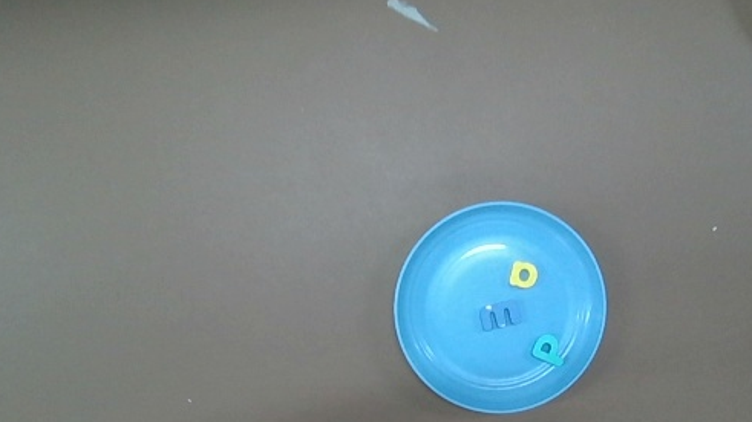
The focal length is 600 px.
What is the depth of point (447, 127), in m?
0.566
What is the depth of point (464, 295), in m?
0.565
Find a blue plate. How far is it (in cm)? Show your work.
Pixel: (501, 289)
Endpoints: (394, 307), (605, 307)
Apparent span = 605 - 394 = 211 px
Real span: about 19.7 cm
Distance from the camera = focal length * real span / apparent span = 600 * 19.7 / 211 = 56.0 cm
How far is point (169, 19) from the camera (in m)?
0.557
